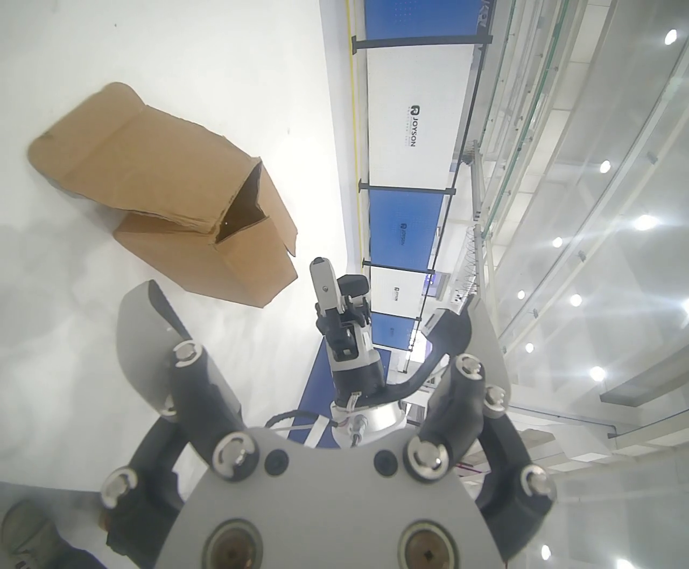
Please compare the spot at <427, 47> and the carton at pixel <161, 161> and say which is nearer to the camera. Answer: The carton at pixel <161, 161>.
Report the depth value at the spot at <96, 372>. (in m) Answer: About 0.166 m.
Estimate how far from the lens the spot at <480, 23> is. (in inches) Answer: About 78.6 in.
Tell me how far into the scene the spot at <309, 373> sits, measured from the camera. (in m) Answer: About 0.619 m.
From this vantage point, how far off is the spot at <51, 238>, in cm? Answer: About 13.1 cm.
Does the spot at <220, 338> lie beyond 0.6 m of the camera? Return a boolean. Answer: False
